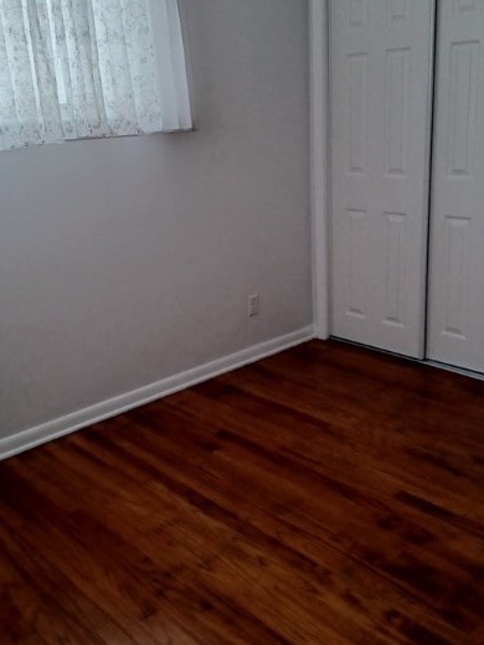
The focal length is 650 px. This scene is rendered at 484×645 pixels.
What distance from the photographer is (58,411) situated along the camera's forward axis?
2.89 meters

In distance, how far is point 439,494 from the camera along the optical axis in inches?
92.9

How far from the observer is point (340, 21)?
3.33 meters

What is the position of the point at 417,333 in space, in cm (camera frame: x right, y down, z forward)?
(92, 5, 345)

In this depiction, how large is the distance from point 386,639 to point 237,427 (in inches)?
50.8

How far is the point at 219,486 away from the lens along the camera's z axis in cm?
248

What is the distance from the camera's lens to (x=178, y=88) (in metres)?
2.84

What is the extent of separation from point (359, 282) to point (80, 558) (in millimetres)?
2181

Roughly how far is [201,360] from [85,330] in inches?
28.6

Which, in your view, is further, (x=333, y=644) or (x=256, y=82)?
(x=256, y=82)

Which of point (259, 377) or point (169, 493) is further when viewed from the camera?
point (259, 377)

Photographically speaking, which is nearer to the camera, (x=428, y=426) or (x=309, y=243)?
(x=428, y=426)

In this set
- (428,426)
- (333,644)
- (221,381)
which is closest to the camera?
(333,644)

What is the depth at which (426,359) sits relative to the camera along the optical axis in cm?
349

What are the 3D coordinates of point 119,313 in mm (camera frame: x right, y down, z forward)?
(-570, -44, 3004)

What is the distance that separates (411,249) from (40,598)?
236cm

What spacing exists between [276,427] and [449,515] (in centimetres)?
88

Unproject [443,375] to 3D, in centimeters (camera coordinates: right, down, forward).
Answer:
(102, 27, 333)

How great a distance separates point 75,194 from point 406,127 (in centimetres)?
165

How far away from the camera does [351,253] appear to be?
3.65m

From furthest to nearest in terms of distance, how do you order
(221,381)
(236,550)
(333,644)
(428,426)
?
(221,381) > (428,426) > (236,550) > (333,644)

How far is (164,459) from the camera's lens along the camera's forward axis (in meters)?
2.68

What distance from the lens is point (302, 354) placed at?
3.72 meters
